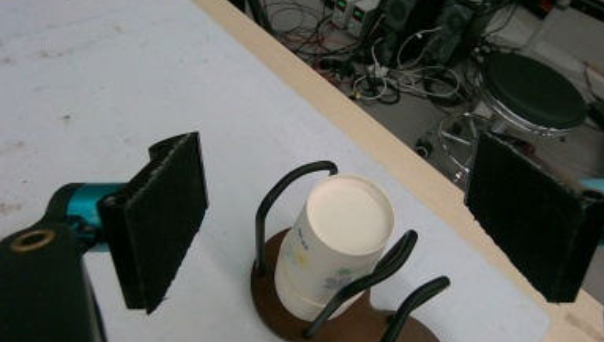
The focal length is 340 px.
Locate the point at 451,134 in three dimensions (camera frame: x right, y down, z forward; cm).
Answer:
(61.3, -14.9, 138.7)

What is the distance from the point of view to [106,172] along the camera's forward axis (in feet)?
1.143

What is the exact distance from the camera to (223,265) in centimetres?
31.0

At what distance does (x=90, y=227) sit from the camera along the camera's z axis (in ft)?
0.246

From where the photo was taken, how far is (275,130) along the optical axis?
1.359ft

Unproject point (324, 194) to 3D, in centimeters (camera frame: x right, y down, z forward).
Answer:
(1.3, 1.4, 20.5)

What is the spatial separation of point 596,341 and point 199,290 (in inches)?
14.97

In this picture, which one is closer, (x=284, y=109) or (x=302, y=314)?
(x=302, y=314)

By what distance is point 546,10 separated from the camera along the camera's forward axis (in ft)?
6.915

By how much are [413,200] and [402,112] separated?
1196mm

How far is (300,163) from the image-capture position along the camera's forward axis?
39.1cm

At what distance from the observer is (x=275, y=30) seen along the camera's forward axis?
169.7 centimetres

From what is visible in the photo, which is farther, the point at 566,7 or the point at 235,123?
the point at 566,7

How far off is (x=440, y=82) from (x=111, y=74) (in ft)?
4.998

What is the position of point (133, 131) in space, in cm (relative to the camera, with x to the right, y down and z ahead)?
(-18.7, -4.4, 38.3)

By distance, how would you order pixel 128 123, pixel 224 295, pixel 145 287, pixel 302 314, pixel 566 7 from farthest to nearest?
pixel 566 7 → pixel 128 123 → pixel 224 295 → pixel 302 314 → pixel 145 287

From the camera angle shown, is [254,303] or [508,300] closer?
[254,303]

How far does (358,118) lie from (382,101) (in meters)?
1.102

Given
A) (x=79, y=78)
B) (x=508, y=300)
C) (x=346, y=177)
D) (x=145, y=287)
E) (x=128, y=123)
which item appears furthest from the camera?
(x=79, y=78)

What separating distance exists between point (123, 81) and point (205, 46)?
4.85 inches

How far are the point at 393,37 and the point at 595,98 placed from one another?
1220 mm

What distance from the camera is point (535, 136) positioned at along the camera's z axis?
154.1 centimetres

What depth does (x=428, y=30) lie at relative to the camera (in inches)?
58.96
